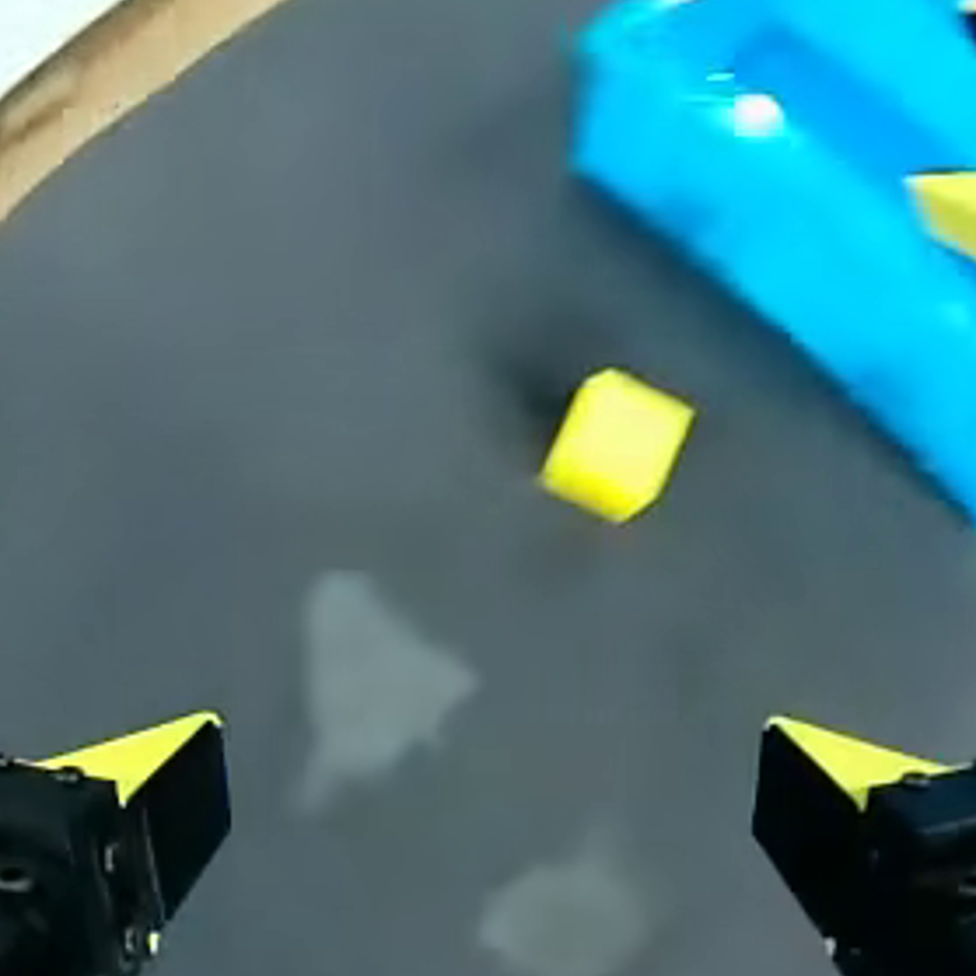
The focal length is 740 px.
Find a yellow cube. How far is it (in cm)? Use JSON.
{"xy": [620, 449], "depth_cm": 21.4}
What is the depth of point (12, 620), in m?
0.223
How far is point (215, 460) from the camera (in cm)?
24.0
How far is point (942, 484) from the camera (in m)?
0.237
